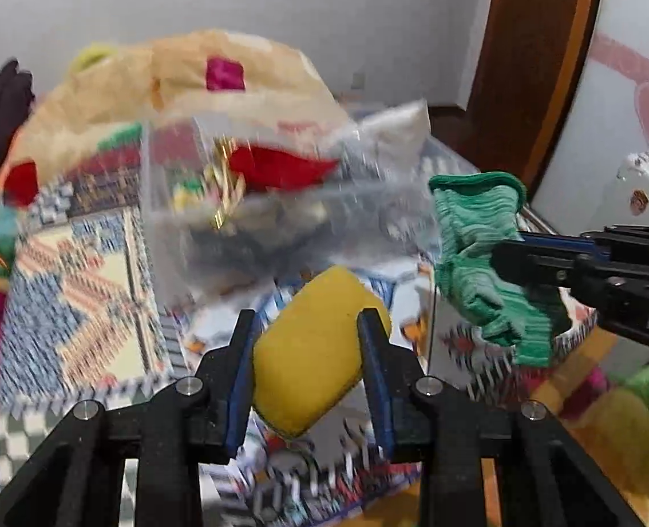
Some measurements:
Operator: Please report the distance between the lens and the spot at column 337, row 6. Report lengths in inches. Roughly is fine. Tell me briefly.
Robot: Maybe 53 inches.
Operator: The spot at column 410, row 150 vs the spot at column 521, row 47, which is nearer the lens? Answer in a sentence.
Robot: The spot at column 410, row 150 is closer to the camera.
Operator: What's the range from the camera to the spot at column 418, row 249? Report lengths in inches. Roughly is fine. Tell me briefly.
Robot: Close to 12 inches.
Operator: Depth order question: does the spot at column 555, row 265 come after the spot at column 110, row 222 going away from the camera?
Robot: No
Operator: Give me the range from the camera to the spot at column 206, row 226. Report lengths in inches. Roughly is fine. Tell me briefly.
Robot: Estimated at 7 inches.
